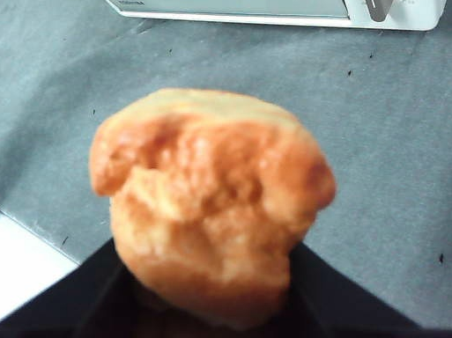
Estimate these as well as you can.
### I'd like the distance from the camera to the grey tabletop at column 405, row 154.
I'd estimate 30 cm.

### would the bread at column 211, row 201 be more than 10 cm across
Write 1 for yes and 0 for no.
0

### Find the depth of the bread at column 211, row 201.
I'd estimate 7 cm.

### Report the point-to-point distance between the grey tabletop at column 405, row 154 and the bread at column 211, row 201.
~27 cm

